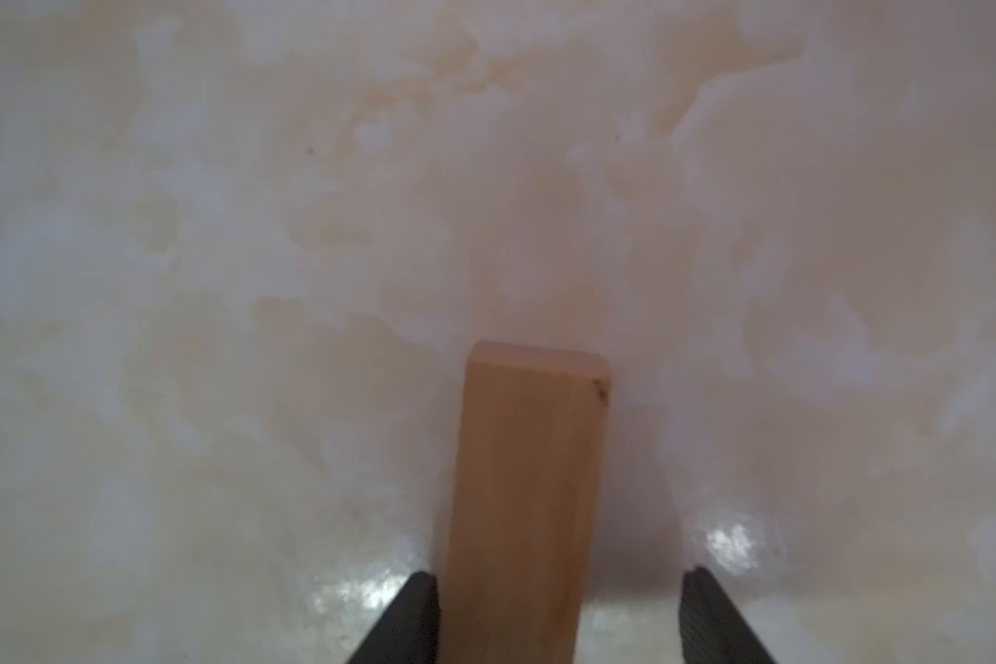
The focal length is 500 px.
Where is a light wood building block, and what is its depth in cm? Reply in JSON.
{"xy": [536, 395], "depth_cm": 8.1}
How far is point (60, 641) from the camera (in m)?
0.101
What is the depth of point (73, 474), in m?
0.095
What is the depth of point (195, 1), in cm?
8.3
